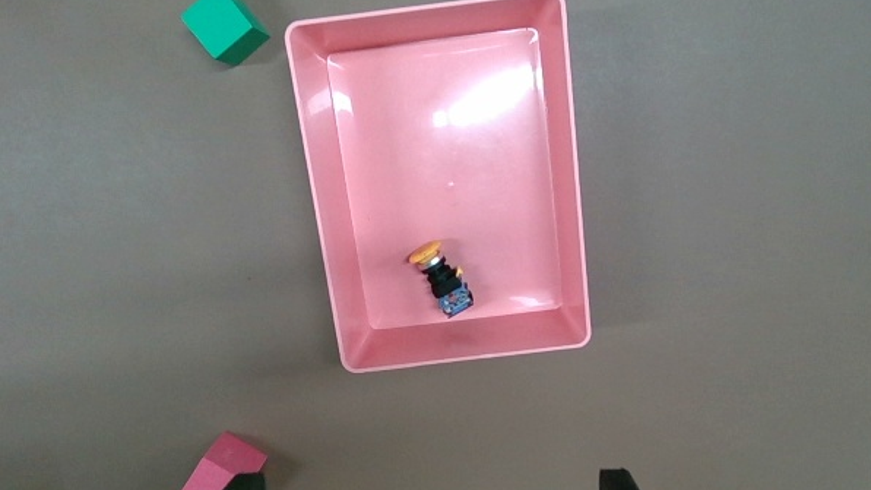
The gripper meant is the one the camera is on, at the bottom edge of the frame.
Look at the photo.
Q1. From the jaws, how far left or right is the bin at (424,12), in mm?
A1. Just about 26mm to the left.

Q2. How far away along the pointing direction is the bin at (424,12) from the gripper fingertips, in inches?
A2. About 14.1in along the axis.

